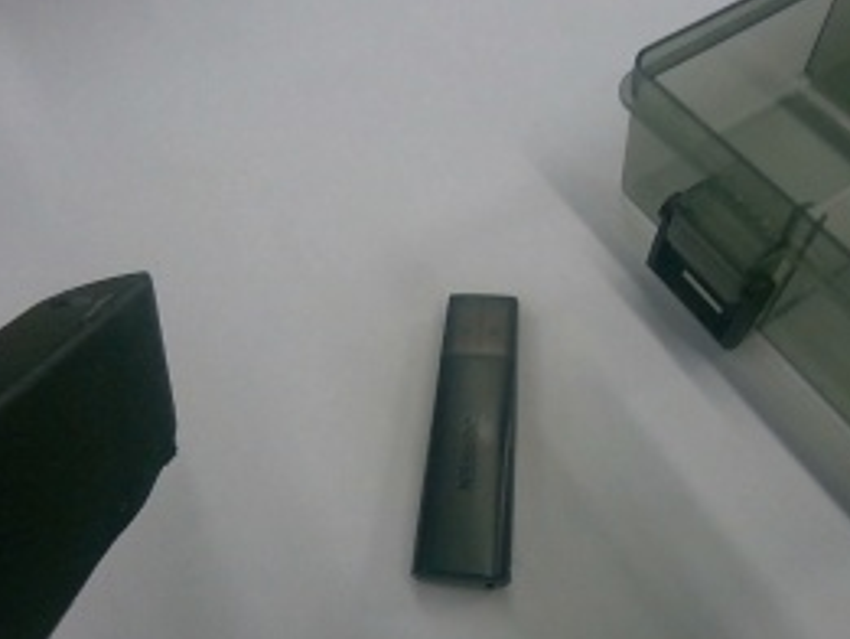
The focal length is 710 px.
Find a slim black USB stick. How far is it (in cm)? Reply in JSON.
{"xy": [467, 487], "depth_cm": 13.7}
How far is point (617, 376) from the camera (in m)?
0.15
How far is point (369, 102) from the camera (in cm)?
20.0
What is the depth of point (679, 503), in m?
0.14
